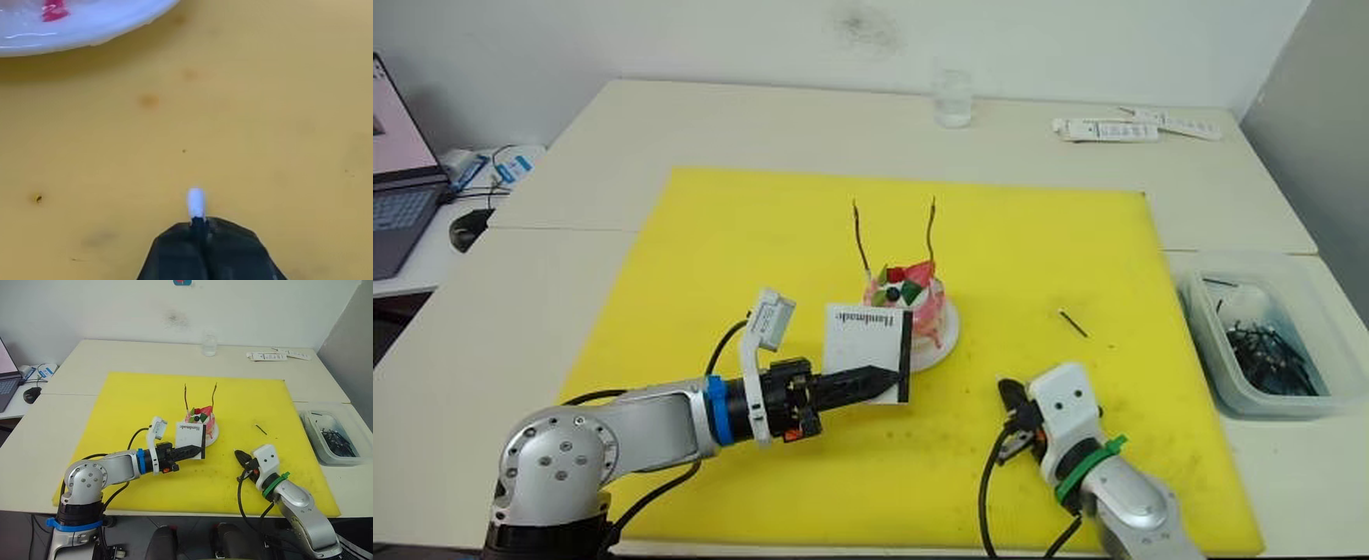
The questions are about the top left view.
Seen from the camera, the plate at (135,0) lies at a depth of 6 in.
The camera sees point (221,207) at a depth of 4 in.
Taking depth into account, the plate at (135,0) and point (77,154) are 2 in apart.
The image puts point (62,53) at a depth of 6 in.
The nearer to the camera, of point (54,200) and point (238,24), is point (54,200).
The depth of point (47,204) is 4 in.
